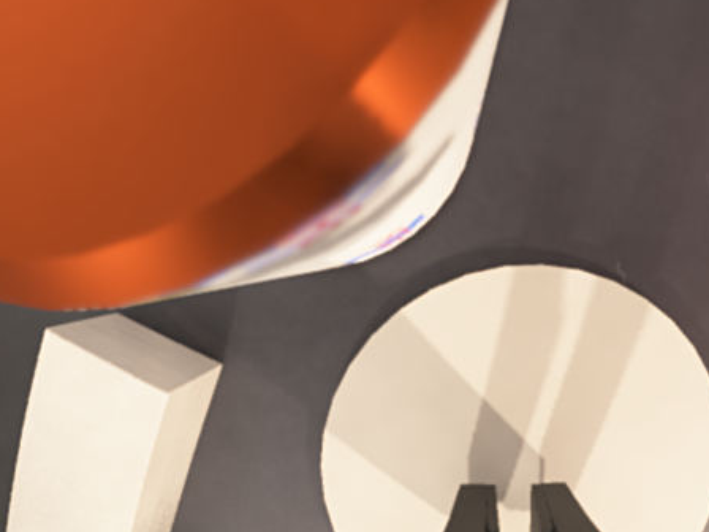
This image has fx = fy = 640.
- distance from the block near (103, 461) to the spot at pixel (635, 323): 0.124 m
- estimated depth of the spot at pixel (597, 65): 0.142 m
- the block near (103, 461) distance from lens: 0.127 m
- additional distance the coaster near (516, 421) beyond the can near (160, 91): 0.101 m
